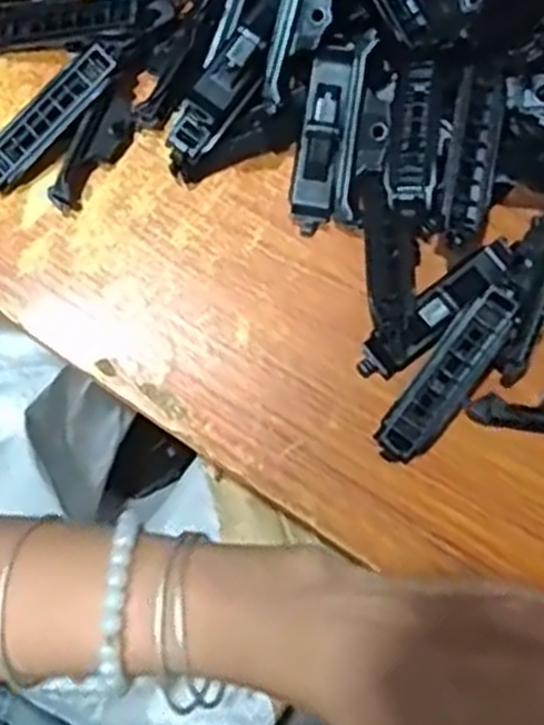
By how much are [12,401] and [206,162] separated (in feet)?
0.710

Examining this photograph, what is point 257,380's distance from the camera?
0.349 m

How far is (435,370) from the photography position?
0.338m

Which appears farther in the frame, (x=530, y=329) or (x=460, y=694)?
(x=530, y=329)

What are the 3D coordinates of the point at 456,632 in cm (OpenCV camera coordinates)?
(5.9, 8.5, 30.1)

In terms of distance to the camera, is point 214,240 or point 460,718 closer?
point 460,718

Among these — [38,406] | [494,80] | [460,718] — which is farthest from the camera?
[38,406]

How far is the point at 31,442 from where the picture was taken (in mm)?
500

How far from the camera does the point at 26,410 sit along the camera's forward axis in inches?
19.26

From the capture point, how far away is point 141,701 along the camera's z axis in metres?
0.403

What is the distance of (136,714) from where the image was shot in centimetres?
40.4

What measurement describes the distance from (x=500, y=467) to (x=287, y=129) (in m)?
0.162

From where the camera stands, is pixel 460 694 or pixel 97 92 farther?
pixel 97 92

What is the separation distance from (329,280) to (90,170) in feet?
0.374

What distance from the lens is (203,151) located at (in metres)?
0.339

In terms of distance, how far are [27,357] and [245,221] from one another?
0.223 meters

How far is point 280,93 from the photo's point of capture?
0.341 m

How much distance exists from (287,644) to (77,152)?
8.04 inches

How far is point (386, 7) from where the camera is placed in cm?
33.2

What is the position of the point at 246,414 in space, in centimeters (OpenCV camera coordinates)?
(-1.1, 1.9, 34.8)

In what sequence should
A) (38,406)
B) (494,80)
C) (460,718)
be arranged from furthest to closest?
(38,406) > (494,80) > (460,718)

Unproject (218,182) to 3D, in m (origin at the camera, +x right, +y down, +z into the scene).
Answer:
(-0.023, -0.079, 0.359)

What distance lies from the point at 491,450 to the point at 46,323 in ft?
0.614
